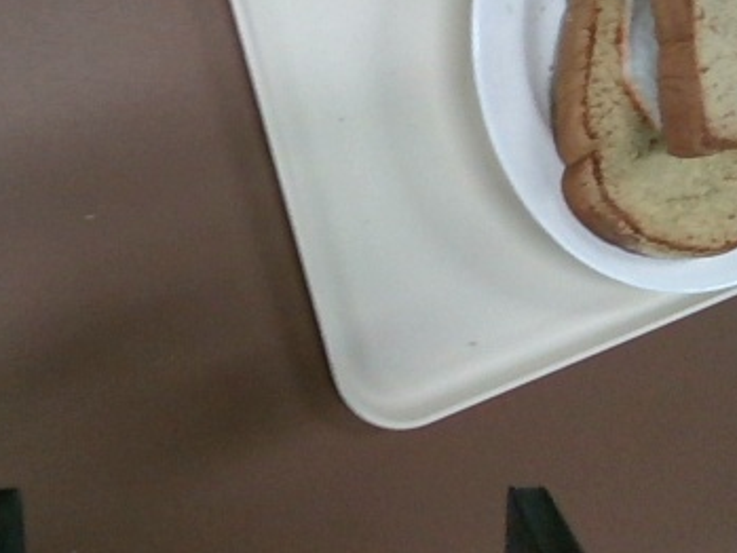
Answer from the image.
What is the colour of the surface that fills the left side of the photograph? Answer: The surface is brown.
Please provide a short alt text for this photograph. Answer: Slices of bread rest on a white plate set on a cream tray atop a brown surface.
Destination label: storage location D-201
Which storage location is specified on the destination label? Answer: D-201
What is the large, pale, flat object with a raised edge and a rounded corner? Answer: A tray
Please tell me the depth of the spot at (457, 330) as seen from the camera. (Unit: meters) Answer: 0.369 m
